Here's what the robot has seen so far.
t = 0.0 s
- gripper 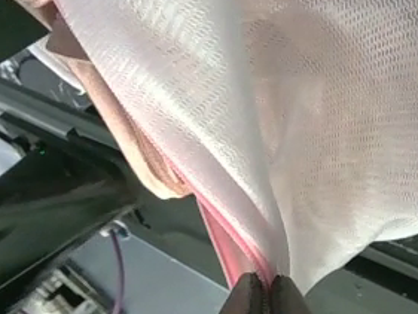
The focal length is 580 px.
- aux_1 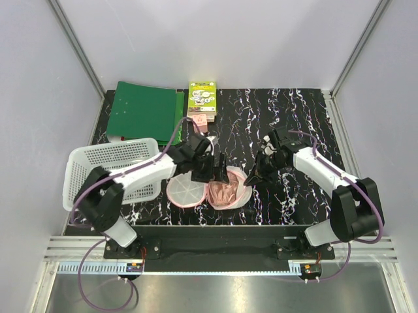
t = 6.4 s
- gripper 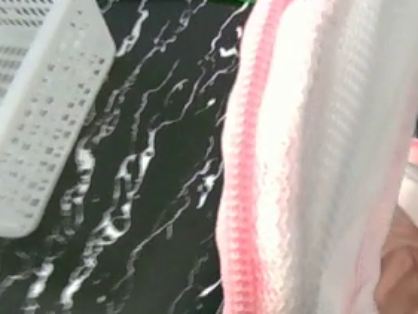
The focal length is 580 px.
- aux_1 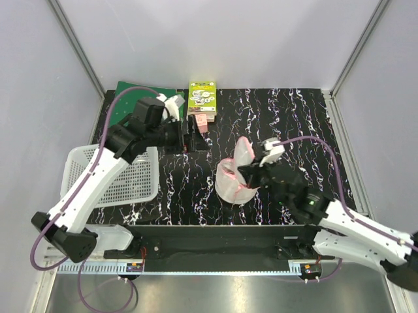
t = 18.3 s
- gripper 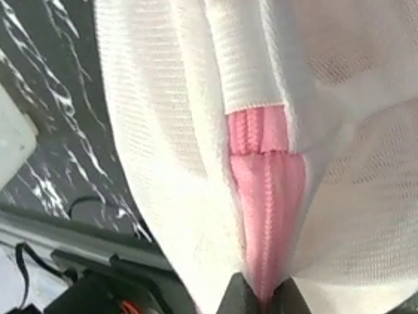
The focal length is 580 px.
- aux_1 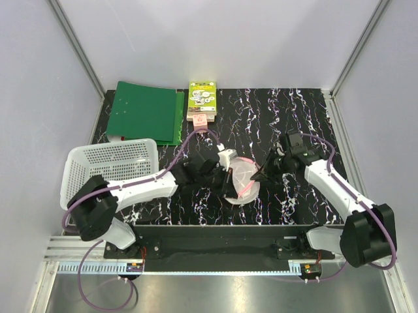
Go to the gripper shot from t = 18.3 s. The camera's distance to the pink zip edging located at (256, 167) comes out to 11.9 cm.
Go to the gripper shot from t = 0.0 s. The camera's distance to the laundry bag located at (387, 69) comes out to 15.1 cm.
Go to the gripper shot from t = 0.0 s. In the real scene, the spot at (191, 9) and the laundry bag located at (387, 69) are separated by 5.6 cm, point to point.
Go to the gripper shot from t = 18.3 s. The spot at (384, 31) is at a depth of 14.0 cm.
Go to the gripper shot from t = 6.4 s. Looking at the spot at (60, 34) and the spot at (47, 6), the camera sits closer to the spot at (60, 34).
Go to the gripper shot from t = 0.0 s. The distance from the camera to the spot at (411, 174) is 15.9 cm.
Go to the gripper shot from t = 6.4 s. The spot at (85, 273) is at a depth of 45.8 cm.
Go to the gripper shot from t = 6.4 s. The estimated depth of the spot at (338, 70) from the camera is 8.0 cm.
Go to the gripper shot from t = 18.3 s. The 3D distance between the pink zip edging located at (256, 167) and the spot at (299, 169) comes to 0.9 cm.
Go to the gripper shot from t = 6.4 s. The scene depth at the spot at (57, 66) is 46.6 cm.
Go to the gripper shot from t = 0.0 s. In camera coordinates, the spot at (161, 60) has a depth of 13.1 cm.
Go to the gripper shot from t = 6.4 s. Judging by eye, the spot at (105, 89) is 54.1 cm from the camera.
